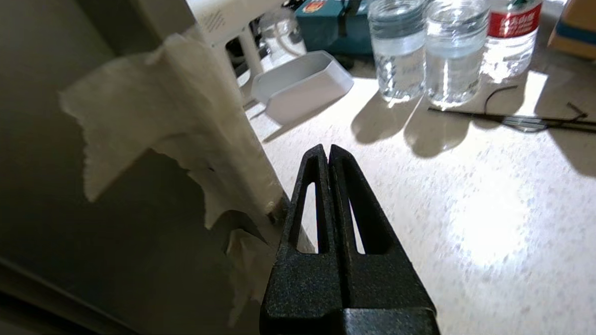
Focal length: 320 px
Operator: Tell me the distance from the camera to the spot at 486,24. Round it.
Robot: 0.38 m
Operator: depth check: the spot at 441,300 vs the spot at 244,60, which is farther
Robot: The spot at 244,60
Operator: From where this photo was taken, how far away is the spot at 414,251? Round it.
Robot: 0.32 m
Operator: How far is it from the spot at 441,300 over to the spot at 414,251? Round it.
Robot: 0.05 m
